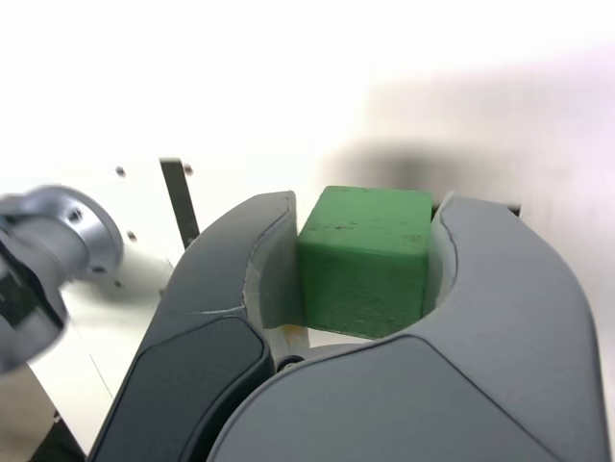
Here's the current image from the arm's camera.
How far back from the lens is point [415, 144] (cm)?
It's about 27 cm away.
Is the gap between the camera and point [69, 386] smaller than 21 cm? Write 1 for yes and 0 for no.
0
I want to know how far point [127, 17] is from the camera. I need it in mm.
Close to 262 mm.
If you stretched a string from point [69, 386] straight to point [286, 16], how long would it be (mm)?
Looks like 550 mm.
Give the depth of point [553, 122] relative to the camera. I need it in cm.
Roughly 25 cm from the viewpoint.
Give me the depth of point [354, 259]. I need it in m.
Around 0.11 m.
